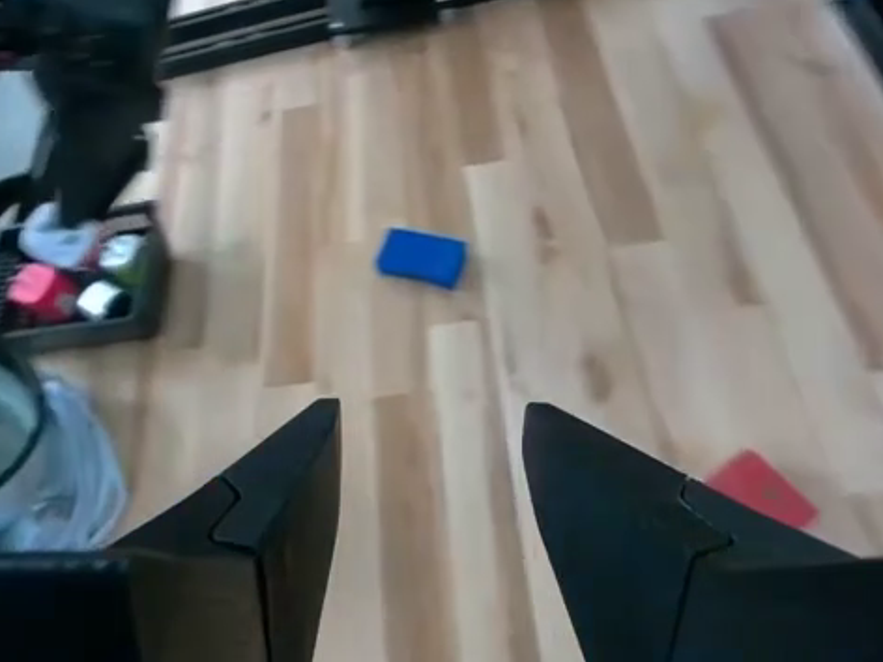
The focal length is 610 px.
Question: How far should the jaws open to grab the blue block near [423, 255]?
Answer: 3.6 cm.

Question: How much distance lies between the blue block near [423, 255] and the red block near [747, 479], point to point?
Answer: 25.1 cm.

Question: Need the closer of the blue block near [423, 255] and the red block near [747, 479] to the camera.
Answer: The red block.

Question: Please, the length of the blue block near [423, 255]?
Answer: 6.3 cm.

